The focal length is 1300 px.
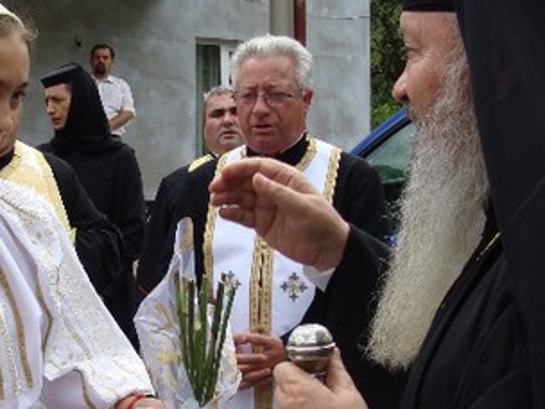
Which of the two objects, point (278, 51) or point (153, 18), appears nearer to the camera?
point (278, 51)

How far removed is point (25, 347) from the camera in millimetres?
2910

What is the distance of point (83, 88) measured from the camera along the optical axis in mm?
7239

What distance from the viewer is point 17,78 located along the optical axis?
2.88 meters

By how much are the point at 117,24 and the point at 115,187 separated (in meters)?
9.04

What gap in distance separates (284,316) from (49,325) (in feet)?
6.14

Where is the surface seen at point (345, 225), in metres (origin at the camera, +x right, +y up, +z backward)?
(0.18, -0.05, -3.28)

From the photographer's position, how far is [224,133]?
7.92m

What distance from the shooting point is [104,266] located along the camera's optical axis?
19.8 feet

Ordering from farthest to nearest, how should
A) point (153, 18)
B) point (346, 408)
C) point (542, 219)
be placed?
point (153, 18)
point (346, 408)
point (542, 219)

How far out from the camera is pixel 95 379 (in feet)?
9.93

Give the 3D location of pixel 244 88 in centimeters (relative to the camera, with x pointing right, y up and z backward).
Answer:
(-11, 46, -524)

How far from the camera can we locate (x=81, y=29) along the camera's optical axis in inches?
623

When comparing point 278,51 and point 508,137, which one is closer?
point 508,137

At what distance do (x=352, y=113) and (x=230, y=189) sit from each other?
1566 cm

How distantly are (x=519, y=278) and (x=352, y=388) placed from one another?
1.70 feet

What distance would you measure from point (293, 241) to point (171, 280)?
61cm

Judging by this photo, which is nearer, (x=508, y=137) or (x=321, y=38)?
(x=508, y=137)

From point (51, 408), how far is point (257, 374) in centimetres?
122

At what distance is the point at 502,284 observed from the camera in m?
1.98

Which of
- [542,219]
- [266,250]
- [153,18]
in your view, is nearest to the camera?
[542,219]

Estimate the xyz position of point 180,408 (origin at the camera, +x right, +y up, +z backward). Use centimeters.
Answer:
(-19, -42, -263)

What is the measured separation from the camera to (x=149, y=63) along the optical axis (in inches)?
644
